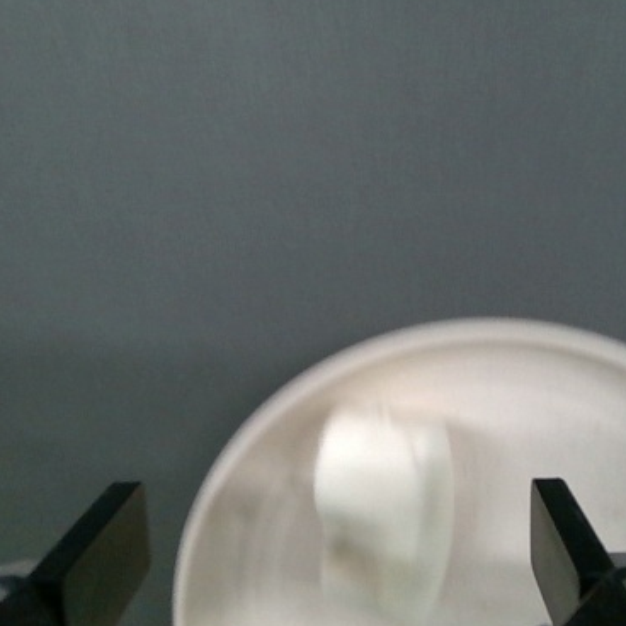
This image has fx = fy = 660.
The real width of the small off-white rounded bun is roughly four centimetres.
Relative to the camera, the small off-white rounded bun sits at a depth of twenty-one centimetres.
